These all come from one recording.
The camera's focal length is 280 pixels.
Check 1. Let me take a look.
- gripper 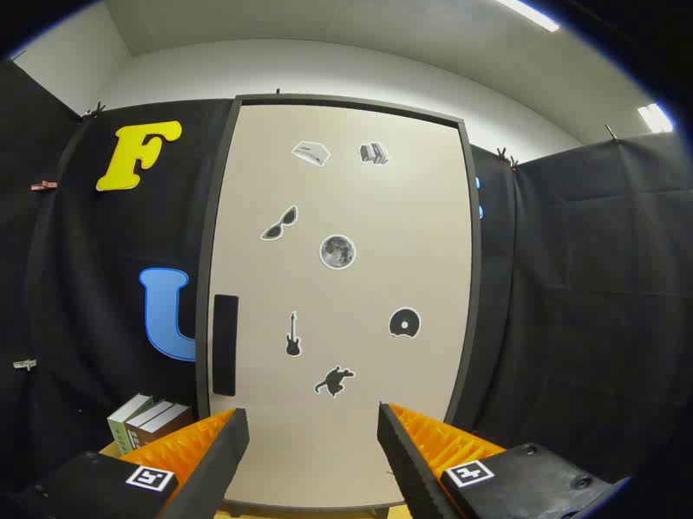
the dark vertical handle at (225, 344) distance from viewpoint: 32.5 centimeters
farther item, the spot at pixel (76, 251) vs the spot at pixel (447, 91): the spot at pixel (447, 91)
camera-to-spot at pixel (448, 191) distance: 39.5 centimeters
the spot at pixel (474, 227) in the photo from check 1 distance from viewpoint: 39.1 centimeters
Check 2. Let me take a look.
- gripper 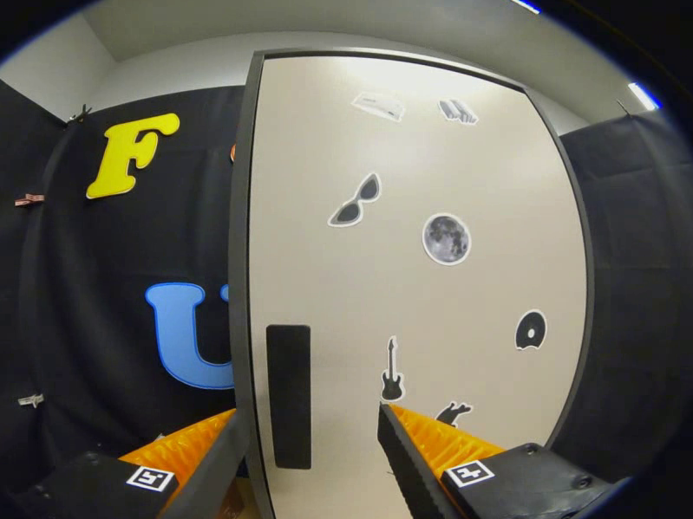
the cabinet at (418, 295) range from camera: 22.3 centimeters
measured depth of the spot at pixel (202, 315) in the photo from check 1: 32.8 centimeters
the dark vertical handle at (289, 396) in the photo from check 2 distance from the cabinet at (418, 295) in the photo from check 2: 13.9 centimeters
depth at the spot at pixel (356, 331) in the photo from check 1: 35.2 centimeters
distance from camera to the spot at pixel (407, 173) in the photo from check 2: 23.9 centimeters
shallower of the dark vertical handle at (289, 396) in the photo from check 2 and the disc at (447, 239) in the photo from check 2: the dark vertical handle
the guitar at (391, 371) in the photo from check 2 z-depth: 21.2 centimeters
